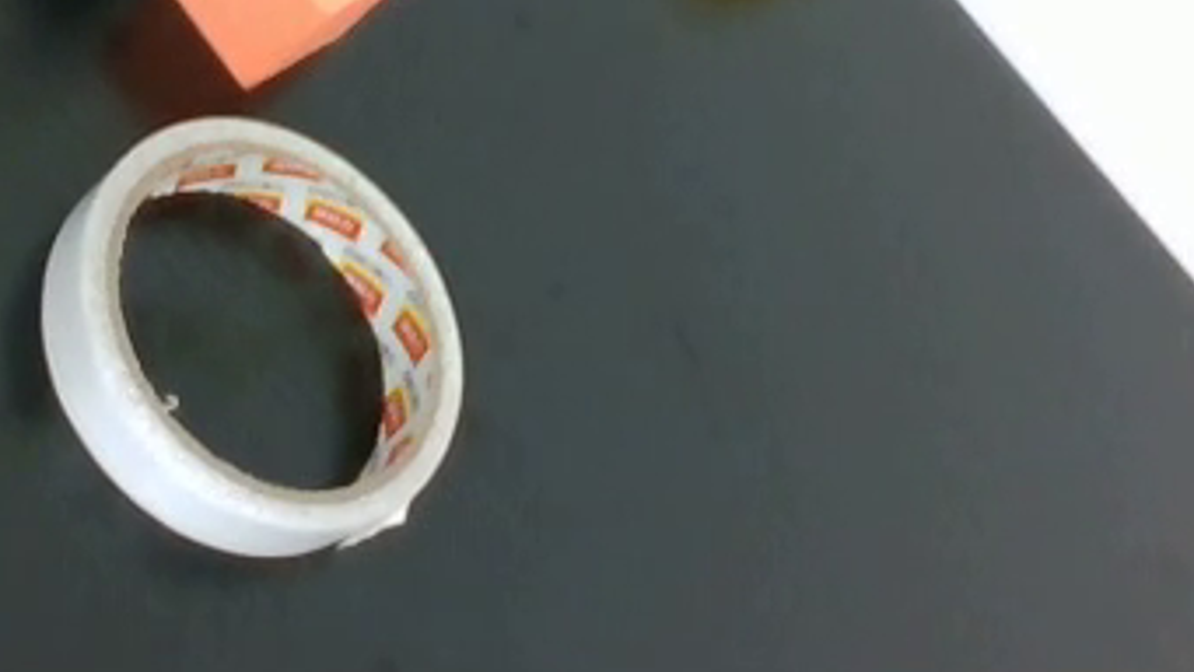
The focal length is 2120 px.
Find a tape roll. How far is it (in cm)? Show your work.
Pixel: (253, 162)
Edges: (97, 186), (411, 500)
Span in the image = √((411 − 97)² + (500 − 186)²) = 444 px
True span ≈ 9.5 cm
Distance from the camera = focal length × true span ÷ span in the image = 2120 × 9.5 ÷ 444 = 45.4 cm
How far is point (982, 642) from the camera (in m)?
0.59
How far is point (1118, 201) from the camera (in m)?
0.72
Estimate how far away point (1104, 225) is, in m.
0.71
